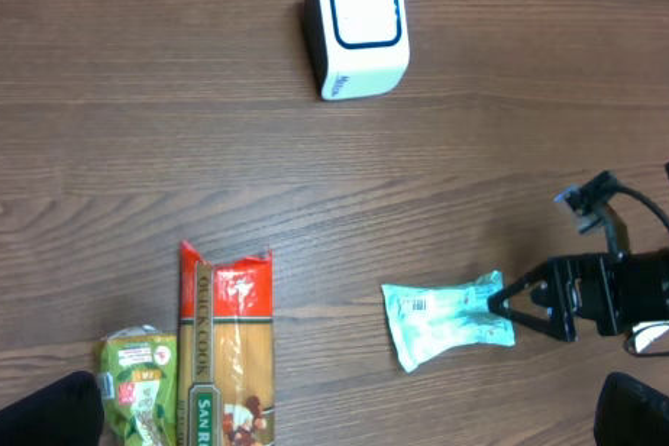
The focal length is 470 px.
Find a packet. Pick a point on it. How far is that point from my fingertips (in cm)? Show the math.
Where the fingertips would meet: pixel (336, 399), depth ≈ 9.5 cm
Packet: pixel (225, 333), depth ≈ 38.3 cm
Ahead = object depth − fingertip depth = 38.3 − 9.5 = 28.8 cm
Right of the fingertips ≈ -9.4 cm
Down from the fingertips ≈ 4.8 cm
Total distance = √(ahead² + right² + down²) = √(28.8² + (-9.4)² + 4.8²) = 30.7 cm
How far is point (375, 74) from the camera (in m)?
0.47
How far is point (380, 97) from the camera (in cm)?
52.3
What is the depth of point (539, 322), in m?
0.39
